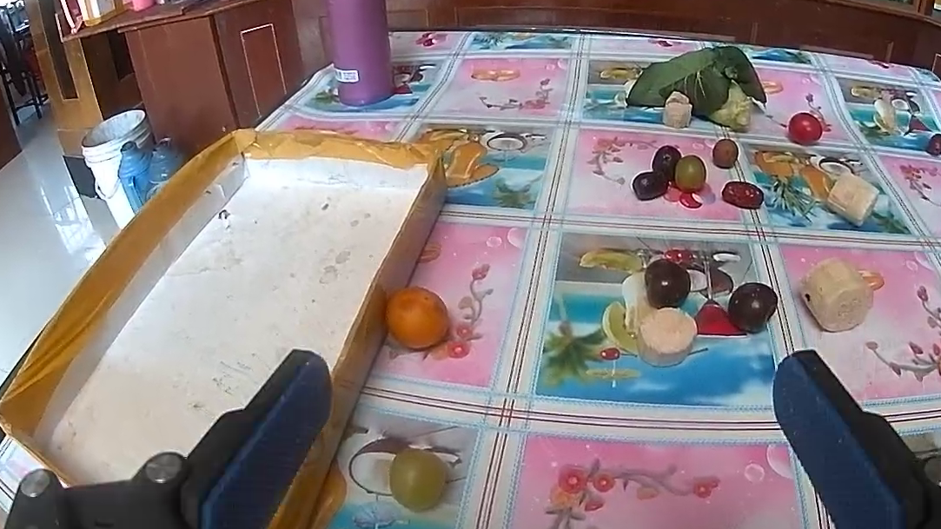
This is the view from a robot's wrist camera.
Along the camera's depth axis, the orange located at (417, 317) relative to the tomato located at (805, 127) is closer.
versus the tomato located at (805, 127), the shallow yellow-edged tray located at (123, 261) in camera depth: closer
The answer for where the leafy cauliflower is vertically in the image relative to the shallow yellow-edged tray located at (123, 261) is up.
